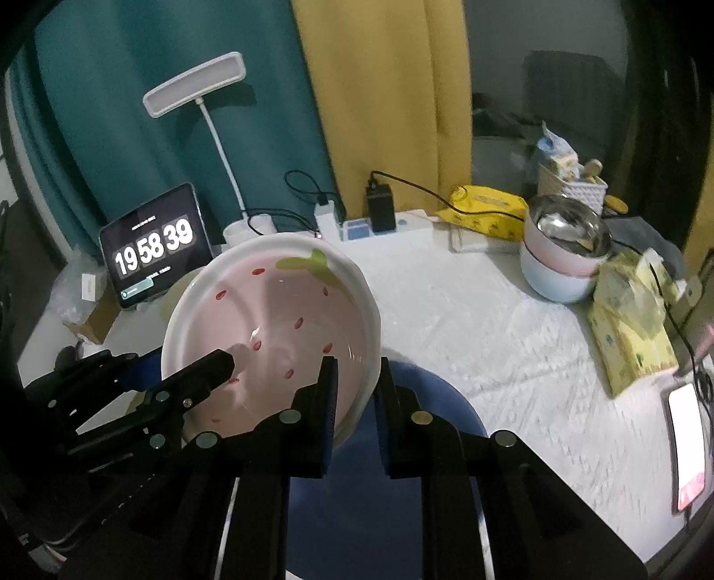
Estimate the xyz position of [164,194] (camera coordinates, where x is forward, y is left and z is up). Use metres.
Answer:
(0.403, 0.353, 0.181)

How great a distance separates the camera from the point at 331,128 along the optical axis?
347mm

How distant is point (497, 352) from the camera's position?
0.867 ft

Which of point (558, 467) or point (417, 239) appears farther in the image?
point (417, 239)

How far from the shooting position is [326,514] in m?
0.18

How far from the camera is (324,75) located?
0.28m

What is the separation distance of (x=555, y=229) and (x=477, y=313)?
0.489ft

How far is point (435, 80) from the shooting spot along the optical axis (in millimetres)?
279

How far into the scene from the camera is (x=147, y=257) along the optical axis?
41.6 cm

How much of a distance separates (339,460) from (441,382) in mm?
119

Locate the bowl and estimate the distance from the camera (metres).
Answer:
[276,326], 0.172 metres

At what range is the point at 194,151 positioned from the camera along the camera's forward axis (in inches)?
14.73

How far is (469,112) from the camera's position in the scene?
31.5 cm

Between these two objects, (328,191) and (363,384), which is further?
(328,191)

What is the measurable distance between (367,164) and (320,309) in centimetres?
30.9

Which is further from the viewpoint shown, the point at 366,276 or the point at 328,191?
the point at 328,191

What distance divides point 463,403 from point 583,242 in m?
0.26

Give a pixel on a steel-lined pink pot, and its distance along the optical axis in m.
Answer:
[566,250], 0.213 m

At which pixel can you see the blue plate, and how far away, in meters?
[442, 402], 0.171 meters

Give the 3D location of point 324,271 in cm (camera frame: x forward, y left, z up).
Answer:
(14.2, 1.5, 1.0)

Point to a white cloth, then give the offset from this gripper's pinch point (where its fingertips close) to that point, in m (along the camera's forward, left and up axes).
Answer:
(491, 321), offset (0.165, -0.161, 0.001)

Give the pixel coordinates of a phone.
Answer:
[687, 442]
